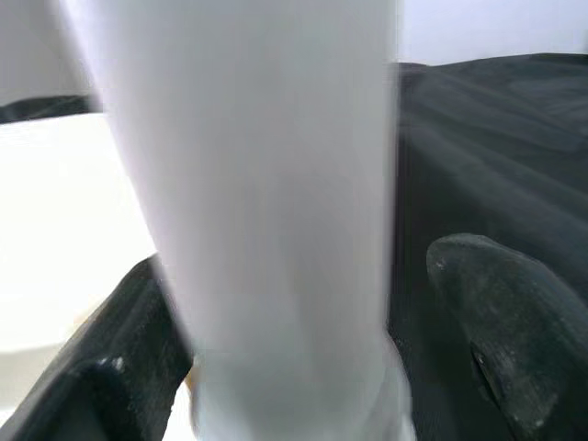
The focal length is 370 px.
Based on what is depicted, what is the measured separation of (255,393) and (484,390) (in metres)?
0.046

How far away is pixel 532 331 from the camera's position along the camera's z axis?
0.063 m

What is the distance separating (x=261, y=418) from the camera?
0.072 metres

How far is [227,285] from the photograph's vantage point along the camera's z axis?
62 millimetres

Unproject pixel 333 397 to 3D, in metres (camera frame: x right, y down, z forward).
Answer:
(0.008, 0.037, 0.075)

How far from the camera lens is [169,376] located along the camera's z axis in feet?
0.223

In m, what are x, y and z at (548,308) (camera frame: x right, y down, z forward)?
(0.043, 0.016, 0.062)

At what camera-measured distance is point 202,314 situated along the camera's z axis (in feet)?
0.219

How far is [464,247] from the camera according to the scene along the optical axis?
3.38 inches

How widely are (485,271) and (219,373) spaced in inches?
2.26

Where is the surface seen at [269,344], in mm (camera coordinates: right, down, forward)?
(-4, 23, 66)

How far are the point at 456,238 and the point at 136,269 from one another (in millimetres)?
75

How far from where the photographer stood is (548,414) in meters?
0.060

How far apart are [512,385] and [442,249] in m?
0.035

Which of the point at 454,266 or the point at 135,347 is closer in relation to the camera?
the point at 135,347

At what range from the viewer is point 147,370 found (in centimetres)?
6.3

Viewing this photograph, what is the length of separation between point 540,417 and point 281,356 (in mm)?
44

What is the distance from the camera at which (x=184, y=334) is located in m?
0.072

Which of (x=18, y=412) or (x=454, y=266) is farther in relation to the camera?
(x=454, y=266)

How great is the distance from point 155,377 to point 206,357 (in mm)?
10
